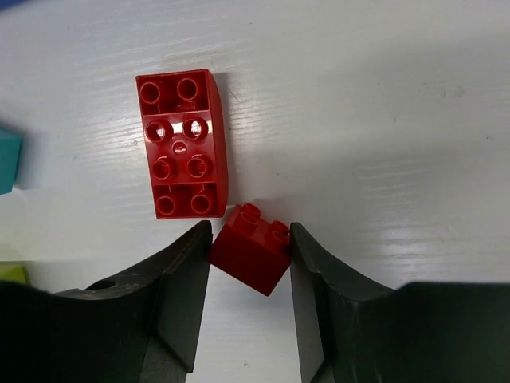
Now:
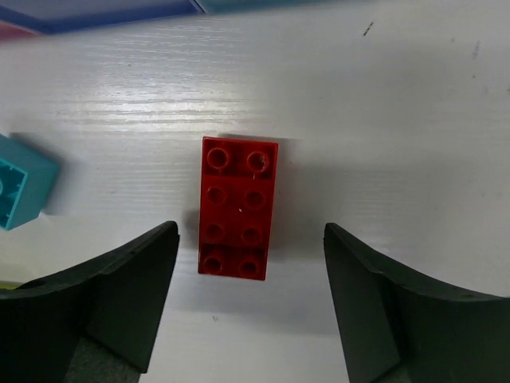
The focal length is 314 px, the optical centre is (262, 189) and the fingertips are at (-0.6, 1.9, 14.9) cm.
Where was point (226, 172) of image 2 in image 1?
[164, 108]
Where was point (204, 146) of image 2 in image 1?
[137, 85]
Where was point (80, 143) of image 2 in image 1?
[37, 113]
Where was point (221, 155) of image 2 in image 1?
[155, 90]
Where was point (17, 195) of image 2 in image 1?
out of view
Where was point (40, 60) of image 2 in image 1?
out of view
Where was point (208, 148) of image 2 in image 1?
[140, 84]
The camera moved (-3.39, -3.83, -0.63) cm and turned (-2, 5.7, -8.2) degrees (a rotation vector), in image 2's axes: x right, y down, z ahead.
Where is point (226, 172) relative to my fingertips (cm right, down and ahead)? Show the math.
Match in image 1: (164, 108)
Lens distortion: small
Corrected for the turn = (164, 108) rotated by (2, -5.7, 8.2) degrees = (142, 77)
Shift in y = 77 - 172 = -95 px
Pixels from centre = 77 - 189 = -112 px
Depth = (focal length · move down - pixels from centre · move ahead) / shift = (314 · (-3.83) - (-112) · (-0.63)) / (-95) = (-1202.62 - 70.56) / (-95) = -1273.18 / (-95) = 13.4 cm
Right of the camera = (x - centre x) · depth / focal length = (226 - 262) · 13.4 / 314 = -1.5 cm
Down from the camera = (y - centre y) · depth / focal length = (172 - 189) · 13.4 / 314 = -0.7 cm
Offset = (right, down, depth) - fingertips = (-1.5, -0.7, 13.4) - (-0.6, 1.9, 14.9) = (-0.9, -2.6, -1.5) cm
Would the fingertips close on that exact spot? no
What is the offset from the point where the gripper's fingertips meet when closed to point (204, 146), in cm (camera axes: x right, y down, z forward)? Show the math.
Match in image 1: (137, 85)
Lens distortion: small
Corrected for the turn = (137, 85) rotated by (2, -5.7, 8.2) degrees = (116, 48)
Shift in y = 48 - 146 = -98 px
Pixels from centre = 48 - 189 = -141 px
Depth = (focal length · move down - pixels from centre · move ahead) / shift = (314 · (-3.83) - (-141) · (-0.63)) / (-98) = (-1202.62 - 88.83) / (-98) = -1291.45 / (-98) = 13.2 cm
Right of the camera = (x - centre x) · depth / focal length = (204 - 262) · 13.2 / 314 = -2.4 cm
Down from the camera = (y - centre y) · depth / focal length = (146 - 189) · 13.2 / 314 = -1.8 cm
Offset = (right, down, depth) - fingertips = (-2.4, -1.8, 13.2) - (-0.6, 1.9, 14.9) = (-1.8, -3.7, -1.7) cm
Would the fingertips close on that exact spot? no
